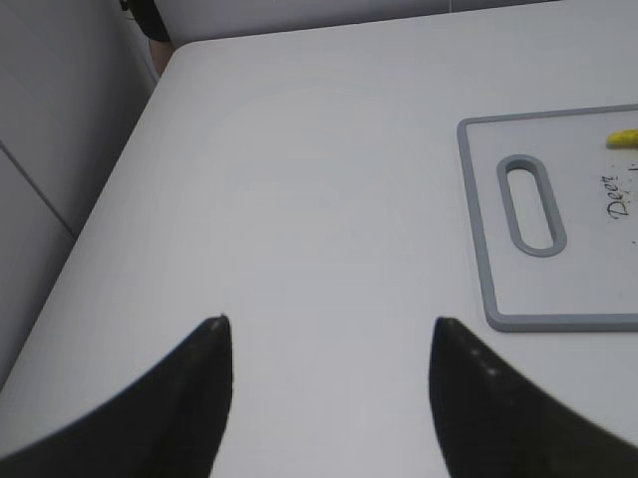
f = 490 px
camera-to-board distance	42.4 cm.
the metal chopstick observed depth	No metal chopstick in this image.
slotted handle (x, y)	column 533, row 204
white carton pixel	Not in the image.
camera depth of pixel column 84, row 143	55.1 cm.
nearest to cam (pixel column 543, row 318|pixel column 419, row 170)	Pixel column 543, row 318.
